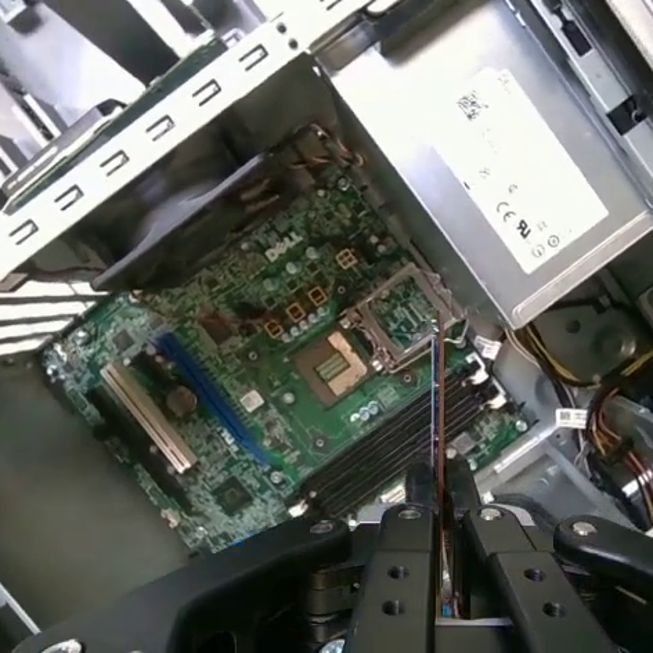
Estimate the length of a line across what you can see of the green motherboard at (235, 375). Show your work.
Real size ≈ 24.2 cm
Edges: (125, 465), (400, 242)
Size in the image = √((400 - 125)² + (465 - 242)²) = 354 px
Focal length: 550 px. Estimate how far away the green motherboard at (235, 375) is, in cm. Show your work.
Distance = focal length · real size / size in the image = 550 · 24.2 / 354 = 37.6 cm
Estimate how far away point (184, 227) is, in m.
0.240
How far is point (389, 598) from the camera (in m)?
0.083
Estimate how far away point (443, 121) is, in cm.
22.1
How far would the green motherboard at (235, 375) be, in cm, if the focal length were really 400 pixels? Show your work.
Distance = focal length · real size / size in the image = 400 · 24.2 / 354 = 27.3 cm
